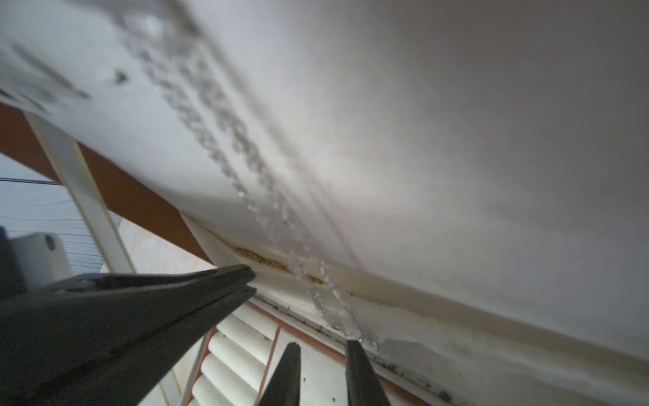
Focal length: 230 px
1. For this image, determine the depth of the surface at (x=139, y=348). Roughly is fine.
7 cm
2. How much distance lies between the surface at (x=227, y=298) and the surface at (x=139, y=348), point to point? Roughly is fine.
3 cm
3. checking depth order, the surface at (x=200, y=276) or the surface at (x=91, y=364) nearer the camera?
the surface at (x=91, y=364)
4. In terms of distance from the camera, does the surface at (x=227, y=298) exceed the surface at (x=145, y=386)? Answer yes or no.
yes
5. Measure how far the surface at (x=95, y=274) and the surface at (x=153, y=372) are from each other. Roughly is fine.
4 cm
6. What depth would a depth sensor at the camera report for the surface at (x=153, y=372)? Roughly is fine.
7 cm
